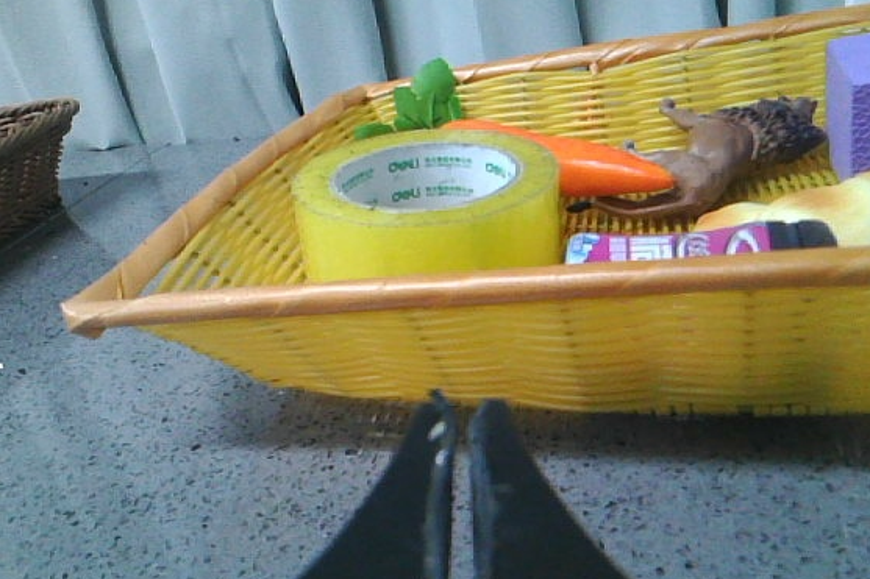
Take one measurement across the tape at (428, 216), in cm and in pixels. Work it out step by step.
True span ≈ 10.4 cm
Opposite edges: (295, 211), (559, 192)
Apparent span = √((559 - 295)² + (211 - 192)²) = 265 px
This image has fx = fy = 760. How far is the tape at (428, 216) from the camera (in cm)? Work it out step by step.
Depth = focal length × true span / apparent span = 760 × 10.4 / 265 = 29.8 cm
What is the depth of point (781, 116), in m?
0.373
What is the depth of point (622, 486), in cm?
22.4
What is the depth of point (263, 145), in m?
0.381
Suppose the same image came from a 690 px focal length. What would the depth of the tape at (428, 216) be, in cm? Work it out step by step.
Depth = focal length × true span / apparent span = 690 × 10.4 / 265 = 27.1 cm
